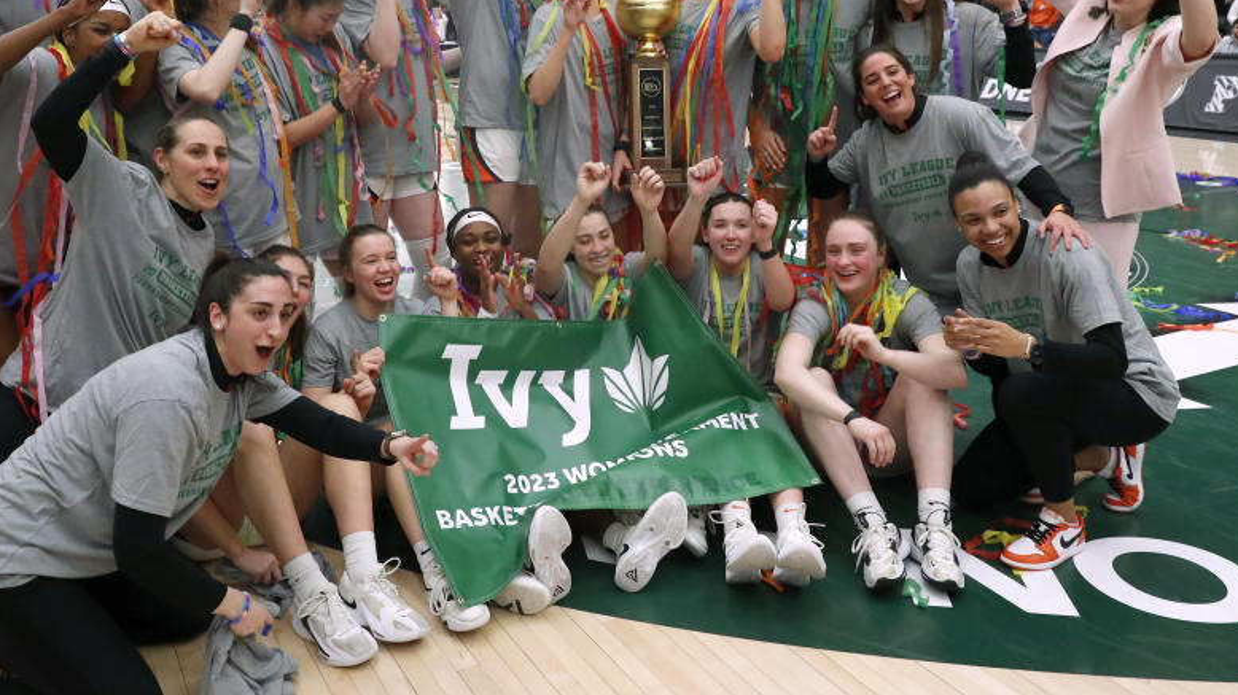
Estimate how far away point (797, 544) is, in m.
2.582
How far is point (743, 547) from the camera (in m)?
2.617
